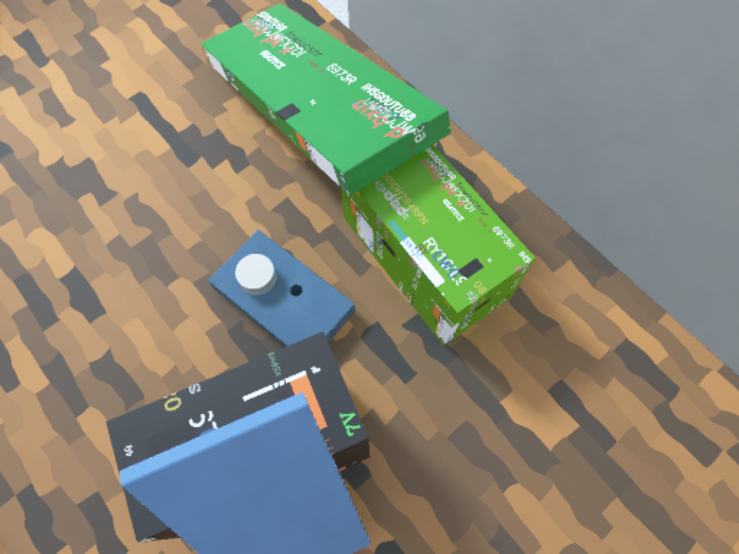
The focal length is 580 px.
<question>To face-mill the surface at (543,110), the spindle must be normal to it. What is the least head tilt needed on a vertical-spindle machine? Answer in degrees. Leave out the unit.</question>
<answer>90</answer>
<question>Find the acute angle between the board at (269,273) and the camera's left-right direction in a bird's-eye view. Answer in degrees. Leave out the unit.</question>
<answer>39</answer>
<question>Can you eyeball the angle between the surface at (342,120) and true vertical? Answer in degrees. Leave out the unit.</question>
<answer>70</answer>
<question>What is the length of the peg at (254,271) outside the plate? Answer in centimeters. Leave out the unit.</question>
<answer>1</answer>
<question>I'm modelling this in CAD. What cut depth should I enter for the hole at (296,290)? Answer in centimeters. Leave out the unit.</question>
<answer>1</answer>
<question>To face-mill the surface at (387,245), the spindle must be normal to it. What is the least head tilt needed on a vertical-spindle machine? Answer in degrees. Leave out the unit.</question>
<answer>90</answer>
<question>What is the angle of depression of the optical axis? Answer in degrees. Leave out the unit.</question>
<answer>67</answer>
